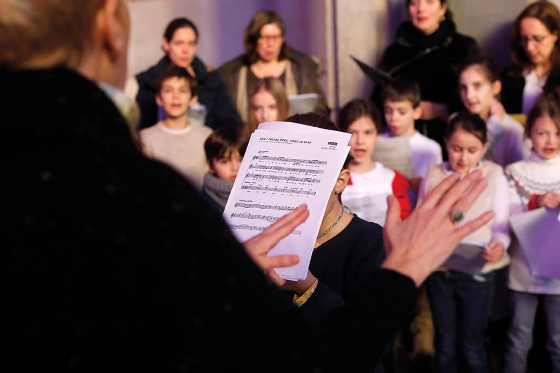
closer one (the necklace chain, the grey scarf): the necklace chain
